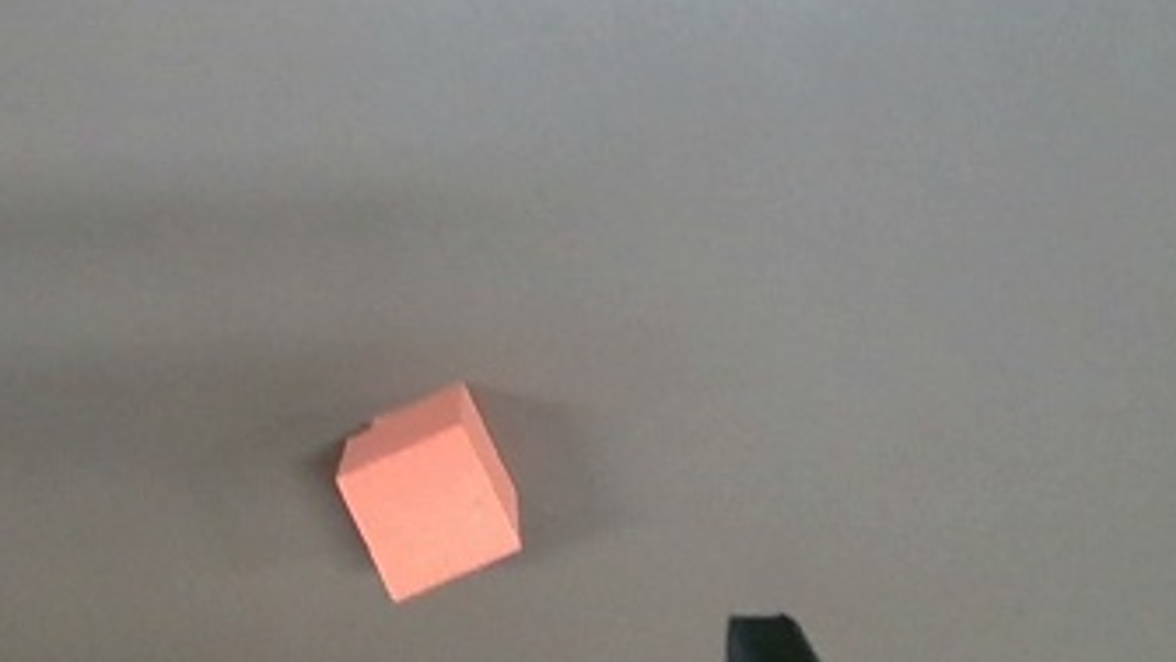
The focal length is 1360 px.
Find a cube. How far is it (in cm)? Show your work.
Position in the image: (425, 485)
Endpoints: (392, 412), (467, 574)
Span in the image = √((467 − 392)² + (574 − 412)²) = 179 px
True span ≈ 7.7 cm
Distance from the camera = focal length × true span ÷ span in the image = 1360 × 7.7 ÷ 179 = 58.5 cm
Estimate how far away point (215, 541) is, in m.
0.637
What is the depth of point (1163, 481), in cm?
61.5
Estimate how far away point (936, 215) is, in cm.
60.6
